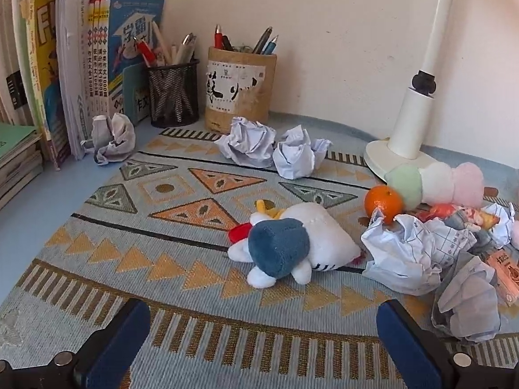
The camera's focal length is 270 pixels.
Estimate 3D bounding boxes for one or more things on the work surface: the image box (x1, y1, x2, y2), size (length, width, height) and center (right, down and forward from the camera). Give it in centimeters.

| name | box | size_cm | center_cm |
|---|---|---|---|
| white plush toy | [228, 202, 361, 288] | [8.1, 4.5, 4.1] | [2.4, 3.8, 18.0] |

